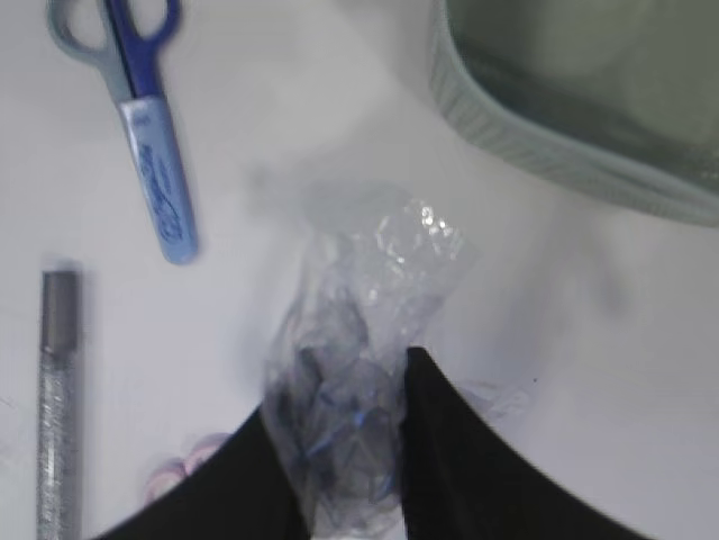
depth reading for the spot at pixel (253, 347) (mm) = 241
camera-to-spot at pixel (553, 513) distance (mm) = 64
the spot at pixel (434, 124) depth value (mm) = 239
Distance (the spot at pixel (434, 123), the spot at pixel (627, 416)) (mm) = 154
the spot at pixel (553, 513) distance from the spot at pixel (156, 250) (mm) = 209
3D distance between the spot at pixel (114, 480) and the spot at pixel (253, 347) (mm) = 83
